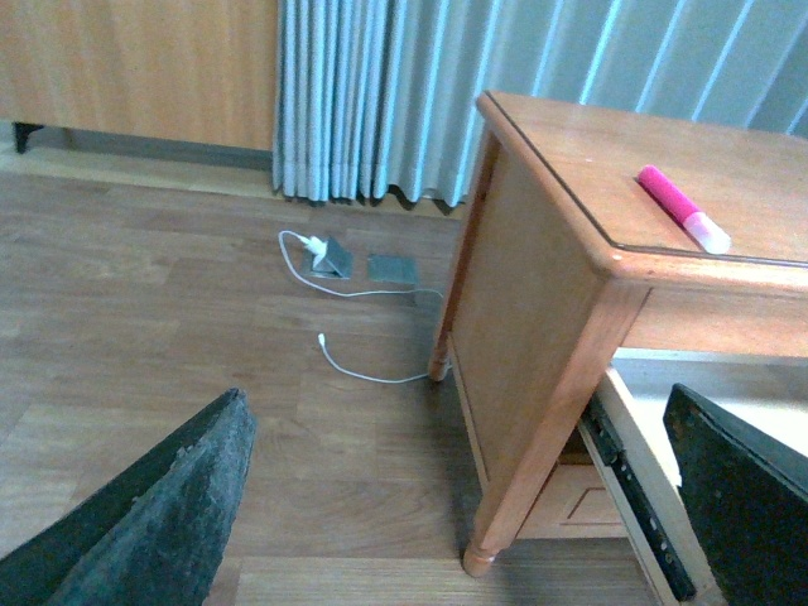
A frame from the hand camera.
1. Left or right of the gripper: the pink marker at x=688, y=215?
Right.
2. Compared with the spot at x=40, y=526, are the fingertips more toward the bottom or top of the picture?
Top.
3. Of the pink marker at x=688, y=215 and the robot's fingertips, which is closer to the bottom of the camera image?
The robot's fingertips.
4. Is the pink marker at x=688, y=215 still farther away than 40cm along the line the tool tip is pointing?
No.
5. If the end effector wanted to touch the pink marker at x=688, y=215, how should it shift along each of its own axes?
Right by 20.8cm, then down by 5.8cm, then forward by 28.8cm.
